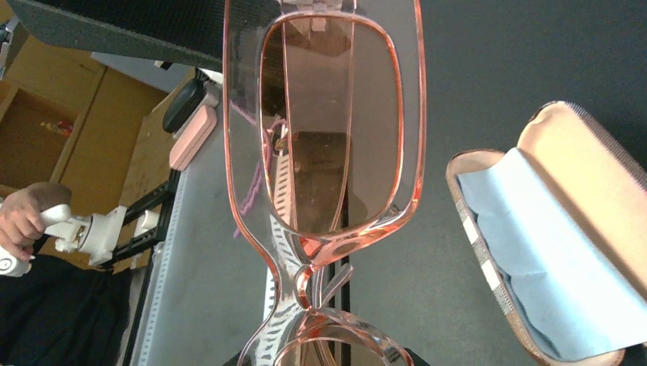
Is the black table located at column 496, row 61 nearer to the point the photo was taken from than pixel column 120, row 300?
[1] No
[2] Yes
2

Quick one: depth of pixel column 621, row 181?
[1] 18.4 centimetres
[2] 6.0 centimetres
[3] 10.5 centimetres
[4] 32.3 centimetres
1

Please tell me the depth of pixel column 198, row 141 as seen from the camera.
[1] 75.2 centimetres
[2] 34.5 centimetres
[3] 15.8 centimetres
1

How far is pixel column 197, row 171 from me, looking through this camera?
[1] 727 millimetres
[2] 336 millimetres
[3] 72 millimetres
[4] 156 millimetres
1

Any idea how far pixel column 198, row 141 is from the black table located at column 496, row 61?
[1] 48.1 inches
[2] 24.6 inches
2

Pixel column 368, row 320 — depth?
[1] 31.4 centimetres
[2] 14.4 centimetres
1

